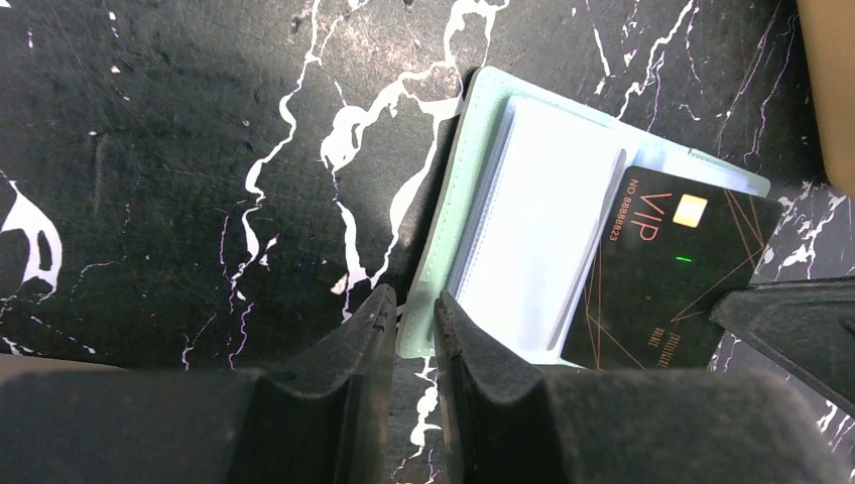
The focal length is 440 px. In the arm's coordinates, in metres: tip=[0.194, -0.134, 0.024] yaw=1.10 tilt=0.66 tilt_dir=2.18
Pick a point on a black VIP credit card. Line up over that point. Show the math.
Black VIP credit card: pixel (687, 231)
Where the gripper would land: (405, 289)
Error right in the image ≈ 0.101 m
Error up in the image ≈ 0.020 m
Image right, in the arm's axes = (cos(yaw), sin(yaw)) = (cos(1.10), sin(1.10)) = (0.454, 0.891)
Image up, in the arm's axes = (-sin(yaw), cos(yaw)) = (-0.891, 0.454)
Move = error right × image right + error up × image up = 0.101 × (0.454, 0.891) + 0.020 × (-0.891, 0.454) = (0.028, 0.099) m
New position = tip + move = (0.194, -0.134) + (0.028, 0.099) = (0.222, -0.035) m
Length of the move = √(0.028² + 0.099²) = 0.103 m
Lined up before moving (within 0.02 m)? 0.103 ≥ 0.02, so no
